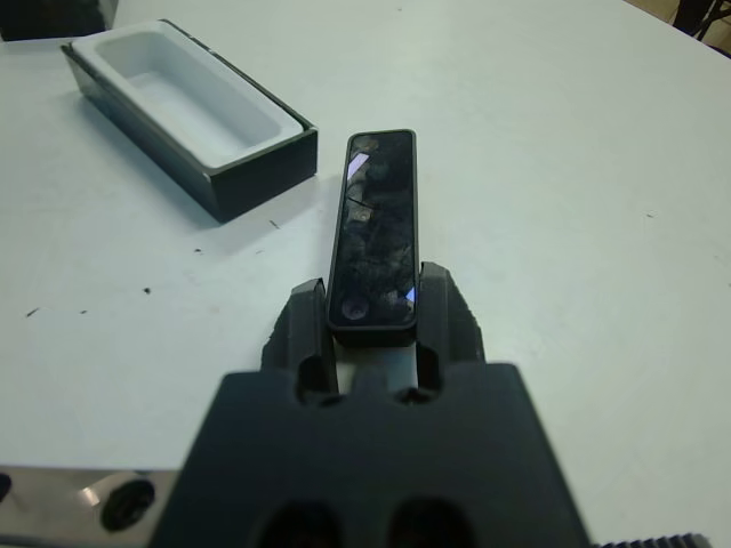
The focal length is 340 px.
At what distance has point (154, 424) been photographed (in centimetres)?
8.5

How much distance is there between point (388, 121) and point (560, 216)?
3.86 inches

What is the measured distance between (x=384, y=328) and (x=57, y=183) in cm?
13.0

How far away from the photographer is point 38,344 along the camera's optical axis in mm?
90

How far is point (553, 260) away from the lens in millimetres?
144

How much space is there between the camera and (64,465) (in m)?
0.078

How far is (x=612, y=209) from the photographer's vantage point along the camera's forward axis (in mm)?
171

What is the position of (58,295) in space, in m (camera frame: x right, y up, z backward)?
(-0.094, -0.001, -0.099)

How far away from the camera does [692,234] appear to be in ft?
0.566

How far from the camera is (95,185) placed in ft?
0.400

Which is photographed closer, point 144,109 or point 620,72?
point 144,109

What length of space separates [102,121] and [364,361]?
0.150 metres

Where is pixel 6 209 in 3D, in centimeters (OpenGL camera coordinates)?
(-12.6, 2.8, -11.0)

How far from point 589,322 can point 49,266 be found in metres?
0.186

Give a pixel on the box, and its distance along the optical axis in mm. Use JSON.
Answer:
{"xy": [189, 109], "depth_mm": 148}

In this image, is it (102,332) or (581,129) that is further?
(581,129)

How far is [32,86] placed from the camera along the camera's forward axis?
0.475 feet

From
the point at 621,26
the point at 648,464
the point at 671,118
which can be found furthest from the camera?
the point at 621,26
